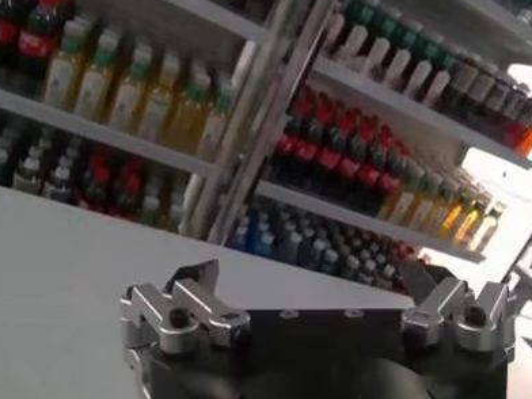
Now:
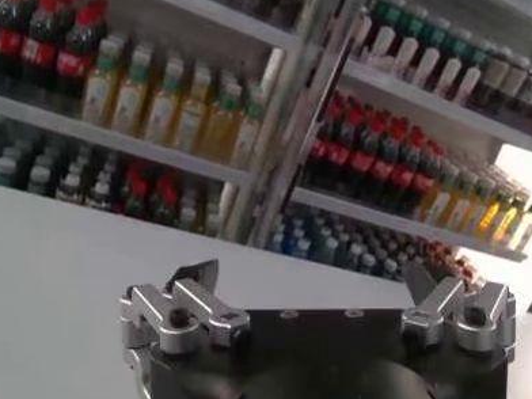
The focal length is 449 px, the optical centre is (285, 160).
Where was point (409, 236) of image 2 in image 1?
[373, 234]
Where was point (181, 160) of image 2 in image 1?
[146, 149]
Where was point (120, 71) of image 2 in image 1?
[85, 54]
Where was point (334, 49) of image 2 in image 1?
[306, 45]
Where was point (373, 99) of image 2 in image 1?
[344, 97]
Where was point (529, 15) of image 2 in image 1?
[499, 23]
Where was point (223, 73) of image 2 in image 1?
[193, 63]
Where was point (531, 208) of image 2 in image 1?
[492, 211]
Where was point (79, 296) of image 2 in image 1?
[18, 287]
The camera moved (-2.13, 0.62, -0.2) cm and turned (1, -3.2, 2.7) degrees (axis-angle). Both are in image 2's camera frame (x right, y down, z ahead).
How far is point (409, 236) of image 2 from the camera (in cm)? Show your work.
Same point in image 1: (373, 234)
Lens distortion: small
With the camera's turn undone = (373, 234) rotated by (-1, 3.2, -2.7) degrees = (403, 238)
Parallax in x = 403 - 409 = -6 px, too small to triangulate
Estimated depth: about 158.5 cm
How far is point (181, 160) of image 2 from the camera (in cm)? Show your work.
Same point in image 1: (146, 149)
Lens distortion: small
With the camera's turn undone = (146, 149) rotated by (-1, 3.2, -2.7) degrees = (173, 163)
Parallax in x = 173 - 181 = -8 px, too small to triangulate
Estimated depth: about 108.1 cm
